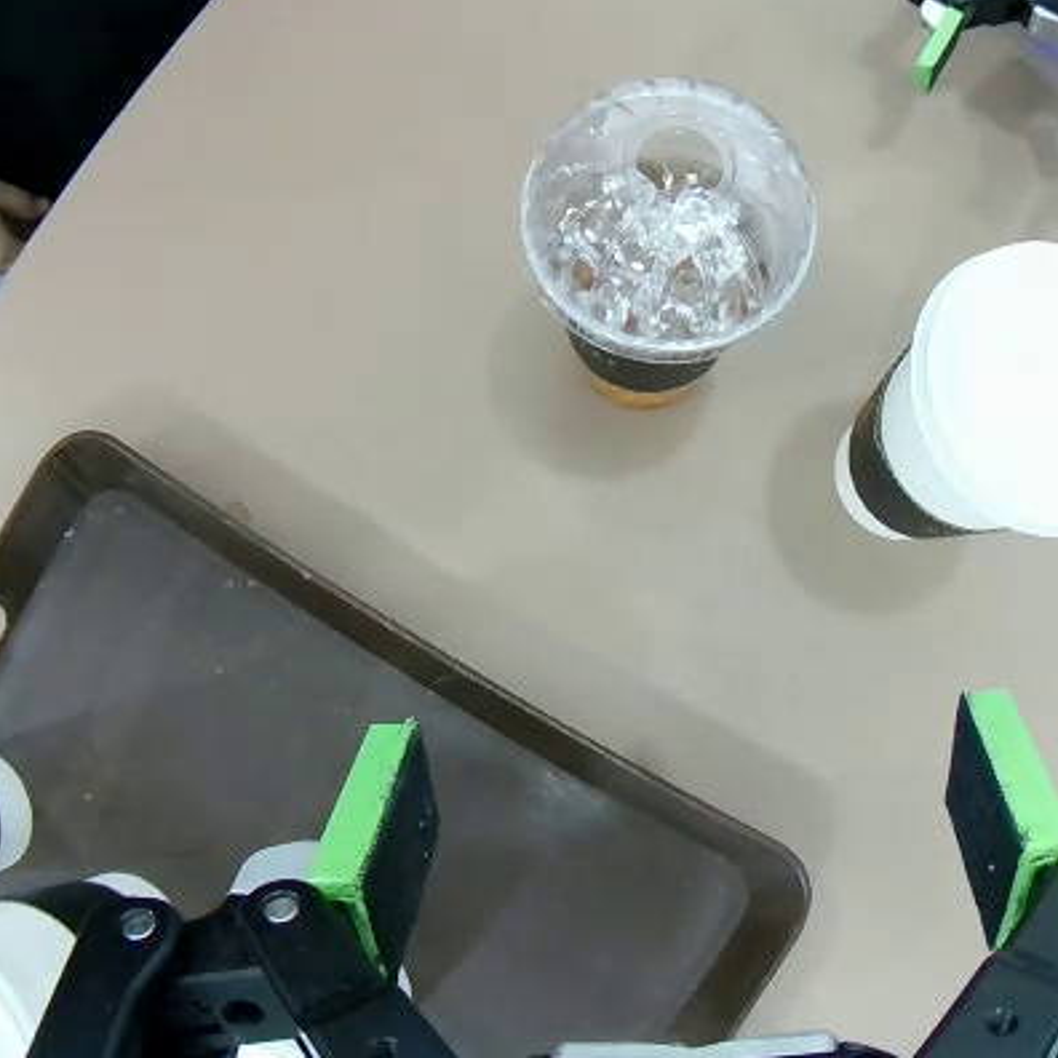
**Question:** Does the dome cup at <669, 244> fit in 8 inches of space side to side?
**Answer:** yes

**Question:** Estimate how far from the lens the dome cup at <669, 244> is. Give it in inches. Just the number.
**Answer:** 10.5

